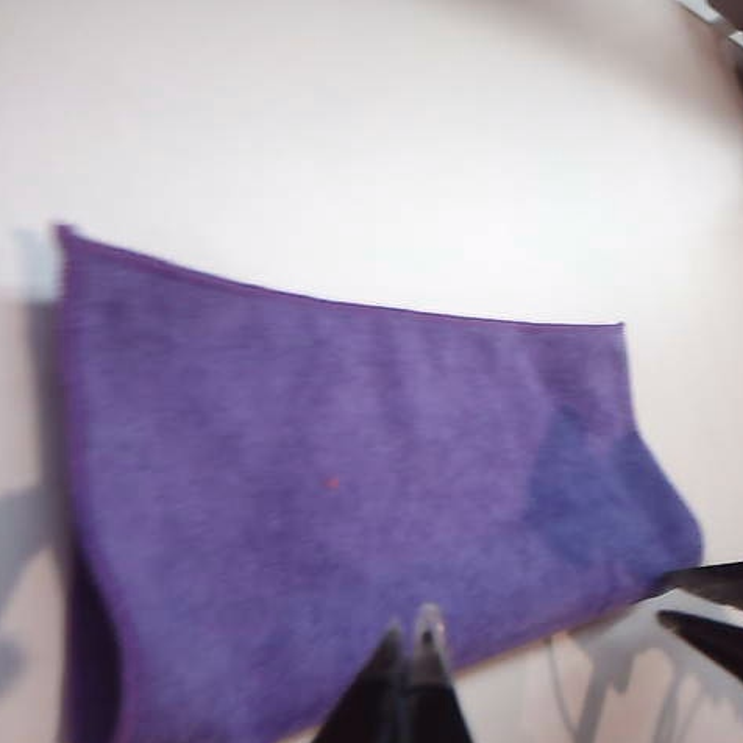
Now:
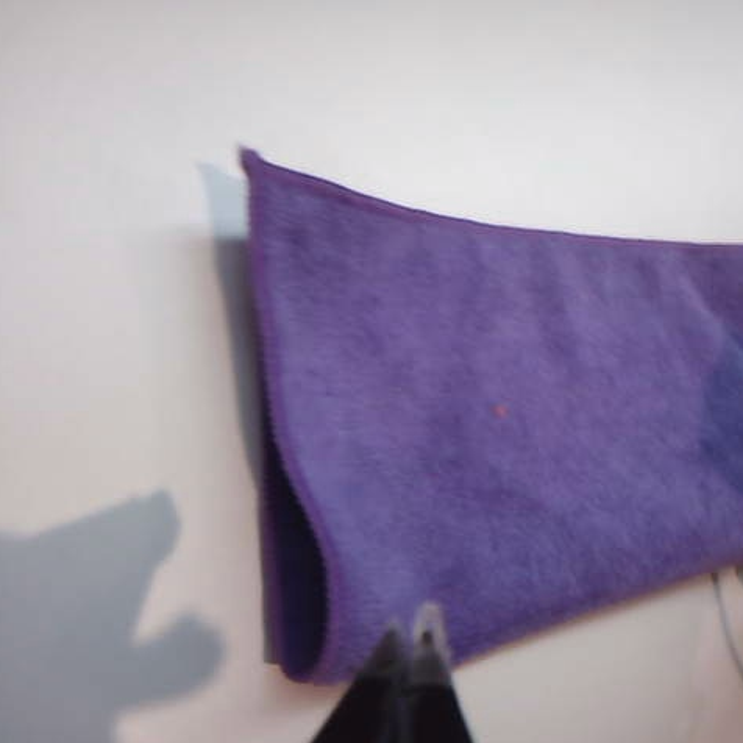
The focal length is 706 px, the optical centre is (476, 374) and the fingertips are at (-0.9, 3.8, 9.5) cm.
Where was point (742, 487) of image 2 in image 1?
[560, 551]
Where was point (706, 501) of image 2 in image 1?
[525, 566]
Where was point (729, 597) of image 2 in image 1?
[562, 658]
